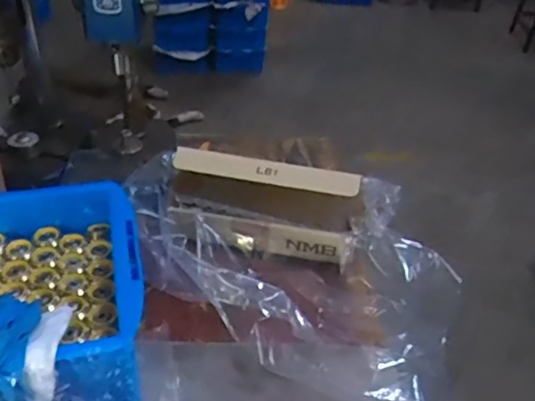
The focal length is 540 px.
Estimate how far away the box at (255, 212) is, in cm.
67.3
